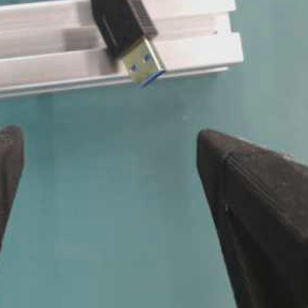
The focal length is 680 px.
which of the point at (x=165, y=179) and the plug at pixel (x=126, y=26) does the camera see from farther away point at (x=165, y=179)
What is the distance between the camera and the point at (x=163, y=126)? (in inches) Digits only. 10.6
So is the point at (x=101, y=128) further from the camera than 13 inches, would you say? no
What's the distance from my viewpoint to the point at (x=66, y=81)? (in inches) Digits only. 9.3
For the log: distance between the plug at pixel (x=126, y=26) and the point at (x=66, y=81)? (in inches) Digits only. 1.2
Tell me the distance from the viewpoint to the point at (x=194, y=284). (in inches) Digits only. 10.6
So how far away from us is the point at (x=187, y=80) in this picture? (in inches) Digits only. 10.7
